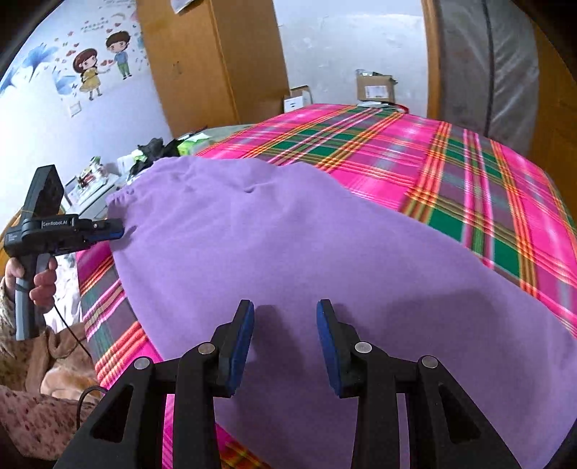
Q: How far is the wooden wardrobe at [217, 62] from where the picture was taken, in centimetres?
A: 82.0
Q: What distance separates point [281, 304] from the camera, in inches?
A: 5.4
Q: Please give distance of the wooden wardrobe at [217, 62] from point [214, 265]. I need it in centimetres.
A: 122.3
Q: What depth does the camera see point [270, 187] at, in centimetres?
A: 22.2
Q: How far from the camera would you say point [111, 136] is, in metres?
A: 1.078
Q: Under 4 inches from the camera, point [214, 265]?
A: No.
